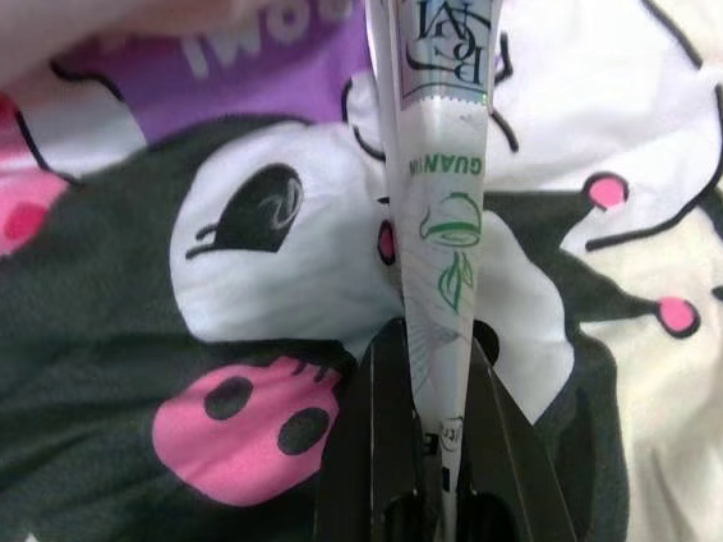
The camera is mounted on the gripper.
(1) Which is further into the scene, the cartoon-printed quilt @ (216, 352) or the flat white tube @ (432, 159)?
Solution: cartoon-printed quilt
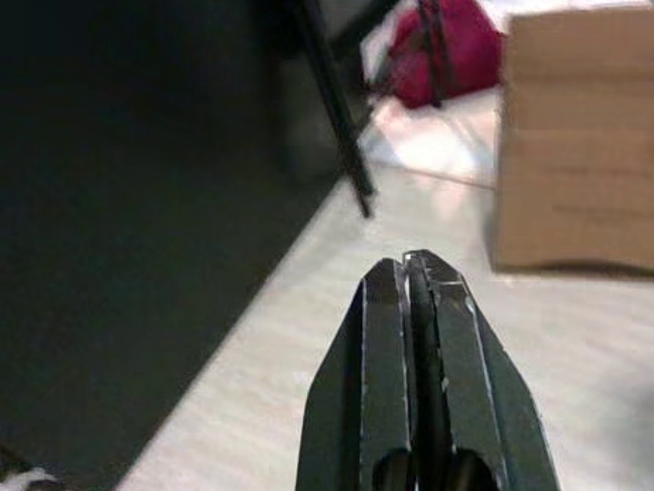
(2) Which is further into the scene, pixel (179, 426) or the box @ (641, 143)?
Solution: pixel (179, 426)
